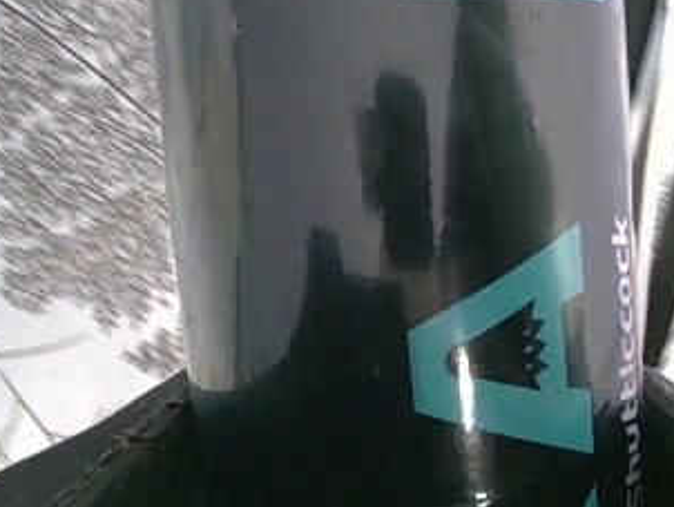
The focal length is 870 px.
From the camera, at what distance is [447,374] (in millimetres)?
96

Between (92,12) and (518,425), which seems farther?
(92,12)

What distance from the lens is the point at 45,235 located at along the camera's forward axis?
0.721 feet

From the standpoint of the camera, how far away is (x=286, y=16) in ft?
0.308

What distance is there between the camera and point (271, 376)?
0.101 metres

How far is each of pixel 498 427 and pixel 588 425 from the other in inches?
0.51

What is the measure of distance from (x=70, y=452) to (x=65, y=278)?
12.9 centimetres

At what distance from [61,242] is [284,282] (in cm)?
13.9

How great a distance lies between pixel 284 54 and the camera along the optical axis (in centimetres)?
9.5

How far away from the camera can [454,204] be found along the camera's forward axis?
94 mm

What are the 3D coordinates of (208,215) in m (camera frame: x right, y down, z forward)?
(-0.015, -0.004, 0.104)

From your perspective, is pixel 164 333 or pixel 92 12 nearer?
pixel 92 12

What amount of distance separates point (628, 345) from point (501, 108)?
0.037m

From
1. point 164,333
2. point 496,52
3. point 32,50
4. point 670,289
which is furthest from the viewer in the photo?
point 670,289

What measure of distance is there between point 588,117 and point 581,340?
2.7cm

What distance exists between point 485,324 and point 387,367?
0.012m

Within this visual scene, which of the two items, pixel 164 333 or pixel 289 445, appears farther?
pixel 164 333

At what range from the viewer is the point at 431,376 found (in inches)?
3.77

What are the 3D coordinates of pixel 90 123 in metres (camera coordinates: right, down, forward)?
(-0.059, -0.031, 0.217)

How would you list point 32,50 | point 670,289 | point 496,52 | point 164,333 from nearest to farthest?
point 496,52 → point 32,50 → point 164,333 → point 670,289

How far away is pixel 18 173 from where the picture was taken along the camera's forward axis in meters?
0.212

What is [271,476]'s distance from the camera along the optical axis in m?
0.103

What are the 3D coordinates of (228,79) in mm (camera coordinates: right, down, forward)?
(-12, -19, 99)
